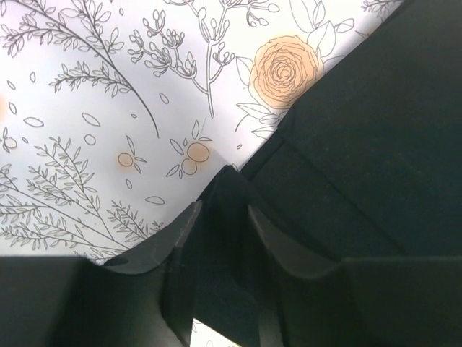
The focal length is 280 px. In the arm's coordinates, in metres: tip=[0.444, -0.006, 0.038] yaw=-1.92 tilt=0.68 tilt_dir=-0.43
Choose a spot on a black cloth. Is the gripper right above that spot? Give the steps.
Black cloth: at (356, 173)
Where the gripper would land: (221, 202)
Offset right in the picture ≈ 0.081 m
Offset up in the picture ≈ 0.015 m
Picture right, in the arm's axes = (cos(yaw), sin(yaw)) = (cos(-1.92), sin(-1.92)) = (-0.342, -0.940)
Picture up, in the arm's axes = (-sin(yaw), cos(yaw)) = (0.940, -0.342)
Move = offset right * picture right + offset up * picture up = 0.081 * (-0.342, -0.940) + 0.015 * (0.940, -0.342) = (-0.014, -0.081) m
Goal = tip + move = (0.444, -0.006) + (-0.014, -0.081) = (0.430, -0.087) m
Distance to move = sqrt((-0.014)^2 + (-0.081)^2) = 0.082 m
Lined up (within 0.02 m)? 0.082 >= 0.02, so no
